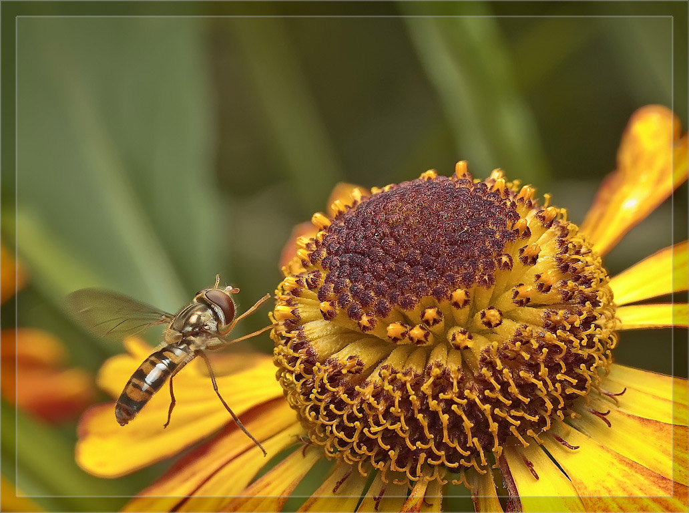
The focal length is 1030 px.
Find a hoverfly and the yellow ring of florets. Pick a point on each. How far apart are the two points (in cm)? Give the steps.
Hoverfly: pixel (174, 343), depth ≈ 6.0 cm
Yellow ring of florets: pixel (440, 325), depth ≈ 5.6 cm
Gap across the image ≈ 1.5 cm
Depth gap = 6.0 - 5.6 = 0.4 cm
Straight-line distance = √(gap across the image² + depth gap²) = √(1.5² + 0.4²) = 1.6 cm
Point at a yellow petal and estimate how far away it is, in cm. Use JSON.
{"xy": [148, 423], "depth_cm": 6.6}
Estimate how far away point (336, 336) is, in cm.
5.8
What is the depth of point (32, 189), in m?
0.069
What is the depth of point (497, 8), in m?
0.068
